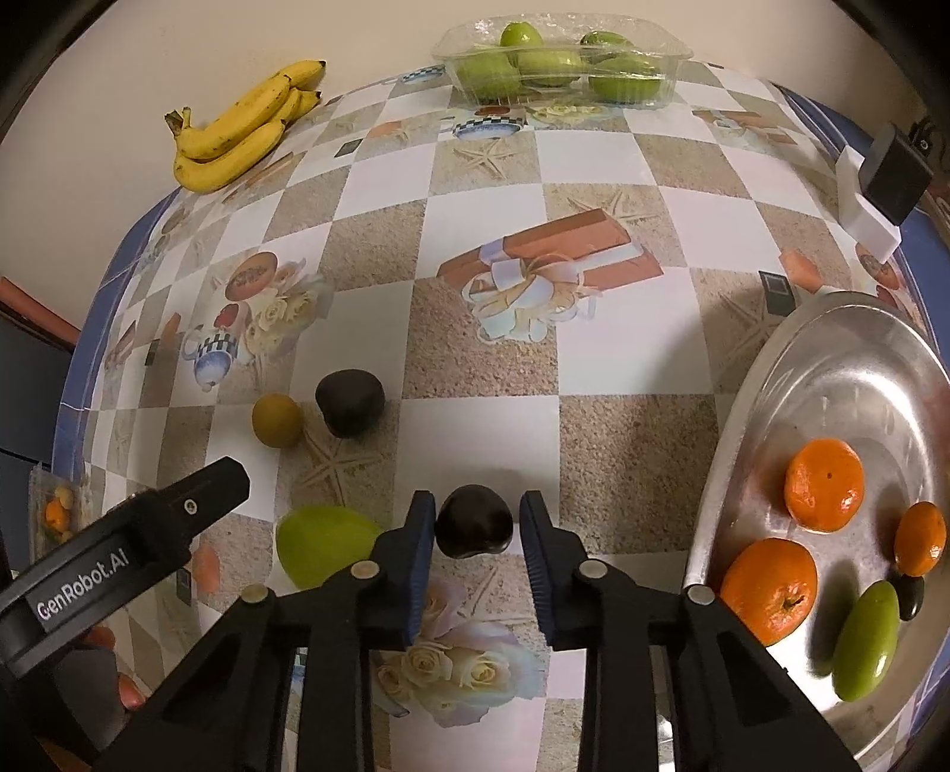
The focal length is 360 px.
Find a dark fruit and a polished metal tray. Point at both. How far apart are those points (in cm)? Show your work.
Dark fruit: pixel (473, 524), depth ≈ 11.4 cm
Polished metal tray: pixel (787, 400), depth ≈ 10.9 cm
Gap across the image ≈ 13.6 cm
Depth gap = 11.4 - 10.9 = 0.5 cm
Straight-line distance = √(gap across the image² + depth gap²) = √(13.6² + 0.5²) = 13.6 cm
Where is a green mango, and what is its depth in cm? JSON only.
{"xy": [318, 540], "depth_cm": 11.1}
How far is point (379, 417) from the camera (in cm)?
15.6
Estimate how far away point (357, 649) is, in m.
0.053
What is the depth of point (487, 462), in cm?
14.0
